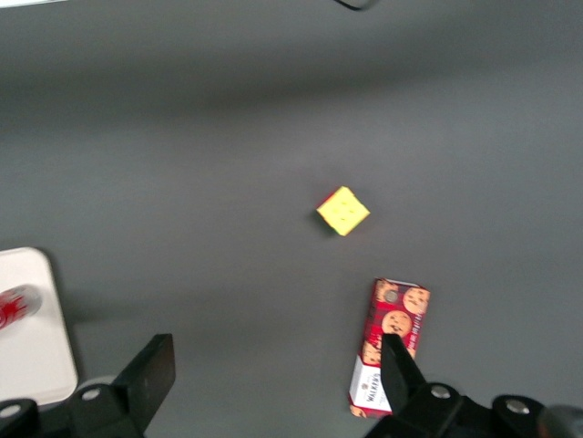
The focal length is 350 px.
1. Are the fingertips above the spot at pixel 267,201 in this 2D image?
No.
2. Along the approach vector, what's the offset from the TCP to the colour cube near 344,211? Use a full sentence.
Projected onto the approach axis, the distance from the fingertips to the colour cube near 344,211 comes to 0.401 m.
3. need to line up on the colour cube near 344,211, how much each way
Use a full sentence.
The gripper is lined up with the colour cube near 344,211 once it moves 0.084 m to the right and 0.015 m up.
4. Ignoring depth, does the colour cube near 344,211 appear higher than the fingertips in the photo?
Yes.
